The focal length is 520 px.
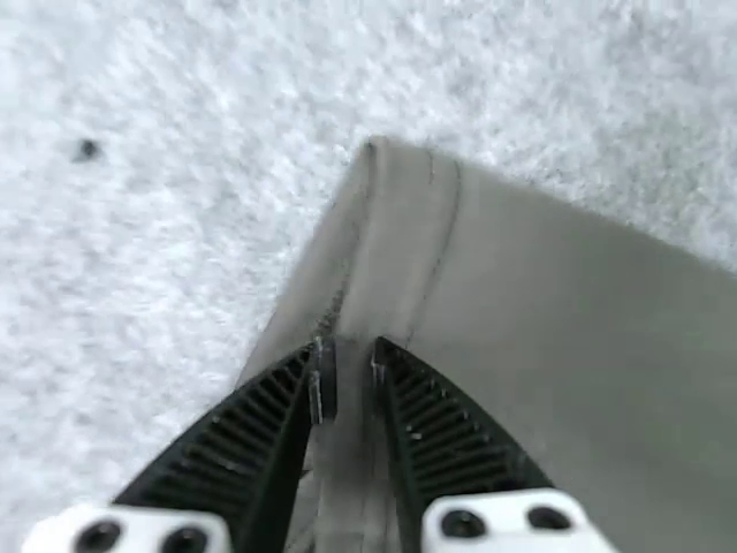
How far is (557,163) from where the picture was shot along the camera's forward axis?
0.121m

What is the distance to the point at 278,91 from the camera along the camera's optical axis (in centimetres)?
11.4

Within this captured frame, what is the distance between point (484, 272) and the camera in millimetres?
121

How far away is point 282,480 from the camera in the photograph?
95 mm

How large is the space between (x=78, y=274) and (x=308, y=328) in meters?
0.056

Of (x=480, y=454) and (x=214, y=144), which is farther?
(x=214, y=144)

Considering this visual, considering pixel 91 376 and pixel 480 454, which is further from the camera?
pixel 91 376

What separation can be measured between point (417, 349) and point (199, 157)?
0.219ft

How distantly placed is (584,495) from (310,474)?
0.222 feet

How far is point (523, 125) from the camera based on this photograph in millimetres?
118

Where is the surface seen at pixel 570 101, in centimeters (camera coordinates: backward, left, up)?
(-11.7, -4.8, 3.7)

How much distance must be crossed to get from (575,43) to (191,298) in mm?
105

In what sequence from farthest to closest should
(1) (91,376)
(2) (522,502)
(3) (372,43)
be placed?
(1) (91,376) > (3) (372,43) > (2) (522,502)

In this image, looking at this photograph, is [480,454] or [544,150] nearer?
[480,454]

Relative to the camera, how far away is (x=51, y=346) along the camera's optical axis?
0.130 meters

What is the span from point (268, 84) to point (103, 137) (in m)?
0.038

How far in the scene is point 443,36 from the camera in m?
0.112

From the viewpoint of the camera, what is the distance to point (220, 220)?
0.401ft

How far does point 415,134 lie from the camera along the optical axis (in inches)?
4.64

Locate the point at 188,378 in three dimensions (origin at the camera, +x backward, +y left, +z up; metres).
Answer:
(-0.135, 0.043, -0.028)

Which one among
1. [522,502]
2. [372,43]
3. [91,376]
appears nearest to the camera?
[522,502]

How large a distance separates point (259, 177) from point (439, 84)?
4.5cm

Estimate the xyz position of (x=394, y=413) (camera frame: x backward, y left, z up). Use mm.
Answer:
(-99, -7, -27)
